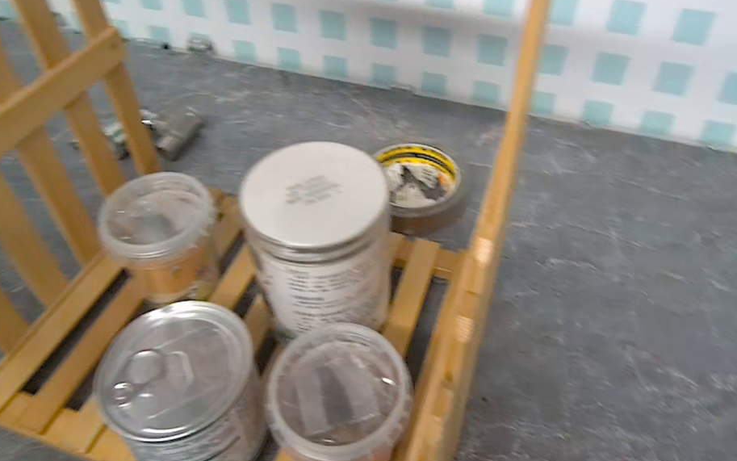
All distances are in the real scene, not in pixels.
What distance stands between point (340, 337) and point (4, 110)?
22.9 centimetres

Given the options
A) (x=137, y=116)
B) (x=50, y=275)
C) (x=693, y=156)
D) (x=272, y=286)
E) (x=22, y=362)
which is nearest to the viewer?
(x=272, y=286)

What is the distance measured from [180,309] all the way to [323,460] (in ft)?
0.389

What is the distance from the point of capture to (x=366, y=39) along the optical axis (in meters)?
0.626

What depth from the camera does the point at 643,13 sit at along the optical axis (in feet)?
1.689

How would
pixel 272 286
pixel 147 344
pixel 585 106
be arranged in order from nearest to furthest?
pixel 147 344, pixel 272 286, pixel 585 106

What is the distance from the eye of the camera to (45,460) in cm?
33.5

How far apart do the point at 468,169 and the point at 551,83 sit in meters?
0.162

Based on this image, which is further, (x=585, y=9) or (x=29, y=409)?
(x=585, y=9)

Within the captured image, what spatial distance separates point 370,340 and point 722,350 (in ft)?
0.871

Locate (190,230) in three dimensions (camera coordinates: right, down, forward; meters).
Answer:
(-0.110, 0.000, 0.343)

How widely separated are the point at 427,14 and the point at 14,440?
1.651ft

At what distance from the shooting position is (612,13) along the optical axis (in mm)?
524

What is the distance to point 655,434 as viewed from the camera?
0.331 m

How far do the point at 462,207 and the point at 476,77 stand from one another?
20.6cm

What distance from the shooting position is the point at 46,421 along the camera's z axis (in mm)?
329

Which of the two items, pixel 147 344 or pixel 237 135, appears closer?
pixel 147 344

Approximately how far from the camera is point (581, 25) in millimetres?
541

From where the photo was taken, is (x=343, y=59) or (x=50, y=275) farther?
(x=343, y=59)

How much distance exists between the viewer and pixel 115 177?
0.422 m

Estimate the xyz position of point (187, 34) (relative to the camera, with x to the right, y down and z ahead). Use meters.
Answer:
(-0.226, -0.230, 0.699)

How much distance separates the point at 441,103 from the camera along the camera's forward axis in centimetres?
59.0

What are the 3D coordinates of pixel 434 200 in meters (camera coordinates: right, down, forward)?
(0.058, -0.024, 0.464)
